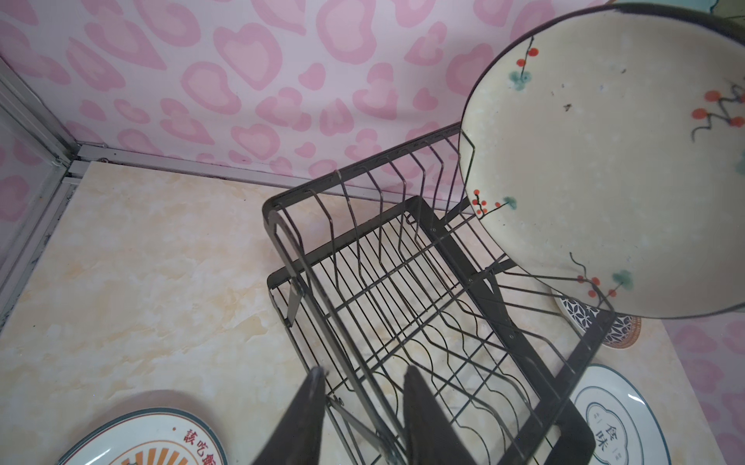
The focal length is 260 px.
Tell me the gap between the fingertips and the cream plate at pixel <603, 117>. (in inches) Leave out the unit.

8.4

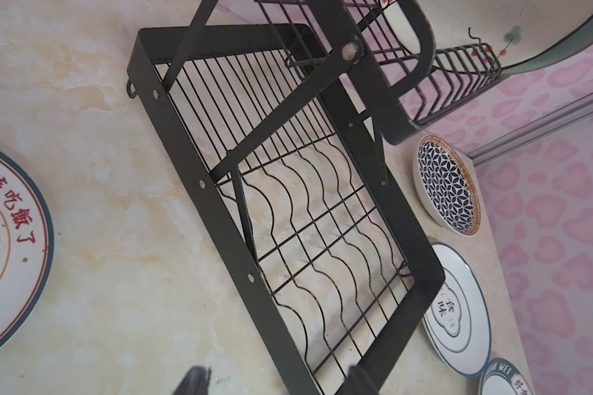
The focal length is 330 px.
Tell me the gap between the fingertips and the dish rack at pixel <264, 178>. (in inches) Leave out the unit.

13.4

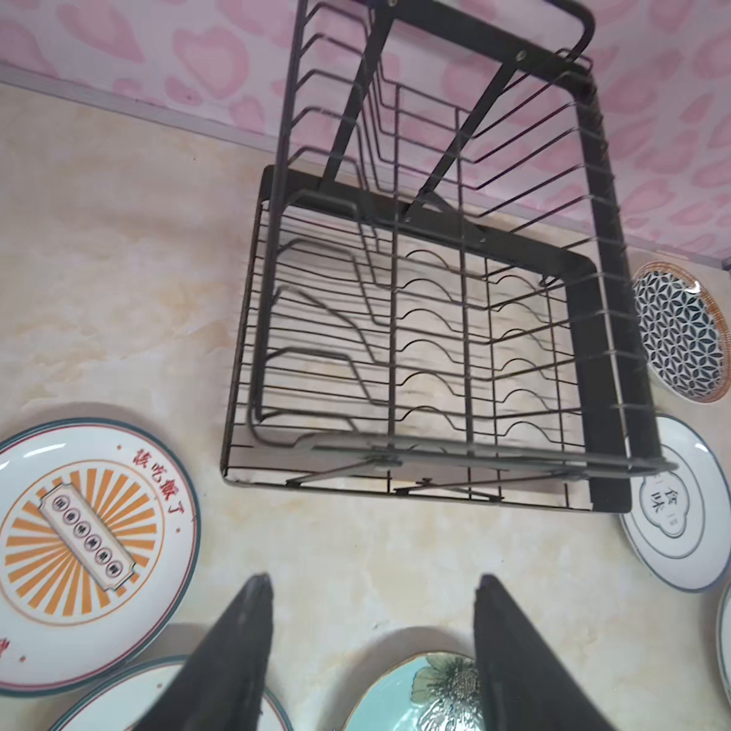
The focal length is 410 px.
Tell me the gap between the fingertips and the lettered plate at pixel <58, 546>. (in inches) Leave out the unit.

13.0

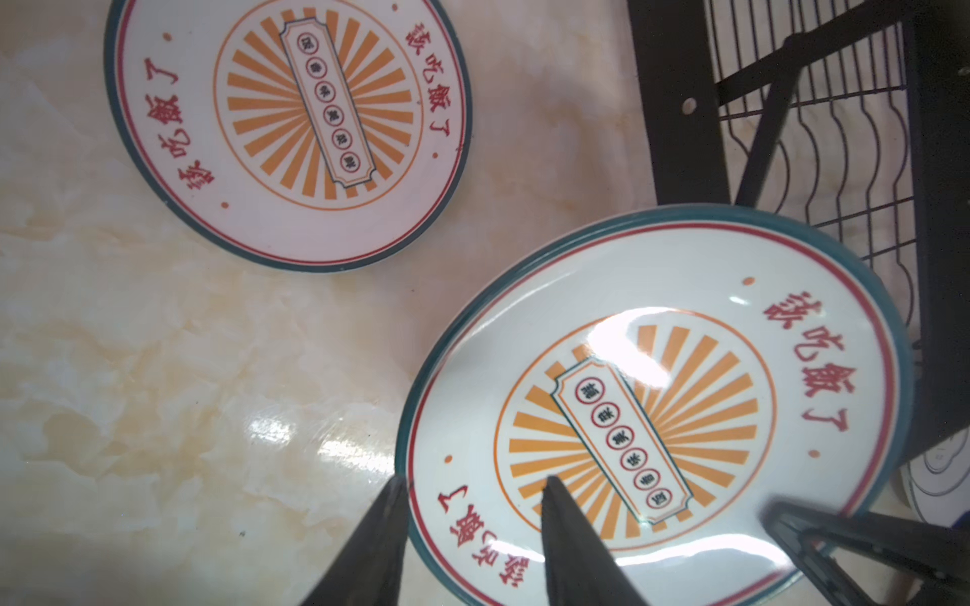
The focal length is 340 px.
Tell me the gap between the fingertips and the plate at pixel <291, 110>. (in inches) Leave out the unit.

8.2

